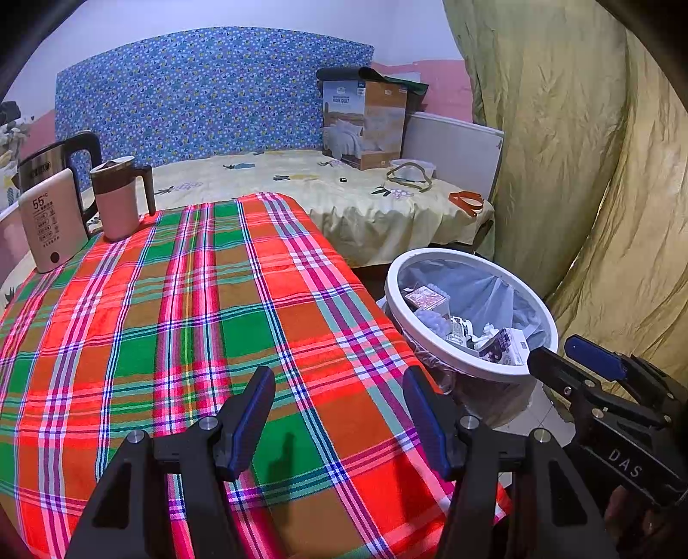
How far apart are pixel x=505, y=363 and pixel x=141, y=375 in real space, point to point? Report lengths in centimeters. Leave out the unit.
35.1
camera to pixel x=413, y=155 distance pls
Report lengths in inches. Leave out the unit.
51.3
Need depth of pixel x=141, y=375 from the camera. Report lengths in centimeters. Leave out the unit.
16.2
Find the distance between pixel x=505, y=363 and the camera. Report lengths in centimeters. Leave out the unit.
24.4
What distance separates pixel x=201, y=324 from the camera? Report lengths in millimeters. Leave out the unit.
216
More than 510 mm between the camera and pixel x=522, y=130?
Yes.
